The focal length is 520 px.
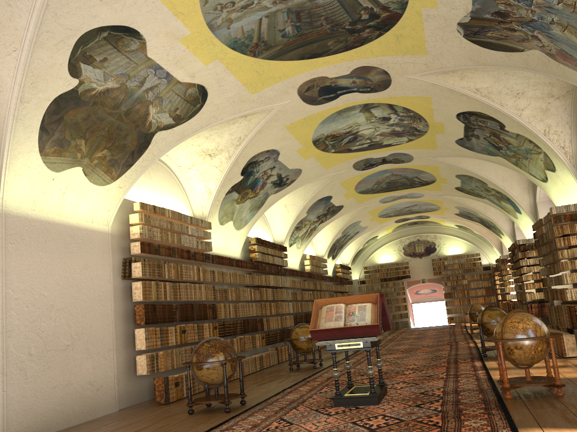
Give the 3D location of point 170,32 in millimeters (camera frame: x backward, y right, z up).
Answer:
(-9822, -2196, 3405)

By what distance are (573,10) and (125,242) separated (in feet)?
34.3

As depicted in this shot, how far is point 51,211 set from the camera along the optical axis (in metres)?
10.5

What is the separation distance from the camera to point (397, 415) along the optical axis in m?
8.04

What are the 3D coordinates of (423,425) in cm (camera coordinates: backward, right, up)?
(-726, 189, -294)

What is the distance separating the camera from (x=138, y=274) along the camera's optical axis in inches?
489

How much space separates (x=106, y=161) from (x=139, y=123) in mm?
1107

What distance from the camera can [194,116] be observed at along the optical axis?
1268 cm

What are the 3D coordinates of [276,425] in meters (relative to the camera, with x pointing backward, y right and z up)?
(-8.23, -0.19, -3.33)

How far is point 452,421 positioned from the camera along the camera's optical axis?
7290mm

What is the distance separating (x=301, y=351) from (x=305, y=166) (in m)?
6.69

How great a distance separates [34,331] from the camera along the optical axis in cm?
963

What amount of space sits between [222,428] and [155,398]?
3.98 metres

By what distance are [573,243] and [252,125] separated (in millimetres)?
8959

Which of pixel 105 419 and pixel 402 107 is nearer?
pixel 105 419

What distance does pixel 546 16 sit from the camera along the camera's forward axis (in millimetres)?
8839

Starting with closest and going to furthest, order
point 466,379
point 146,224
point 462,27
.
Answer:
point 462,27 → point 466,379 → point 146,224

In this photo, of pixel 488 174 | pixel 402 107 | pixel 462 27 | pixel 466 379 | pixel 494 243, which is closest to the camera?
pixel 462 27

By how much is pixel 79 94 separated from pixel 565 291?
12127 mm

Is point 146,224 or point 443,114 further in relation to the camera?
point 443,114

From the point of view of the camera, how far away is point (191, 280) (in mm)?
14860

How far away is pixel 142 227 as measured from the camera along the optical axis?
41.4 ft

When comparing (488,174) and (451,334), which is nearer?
(488,174)
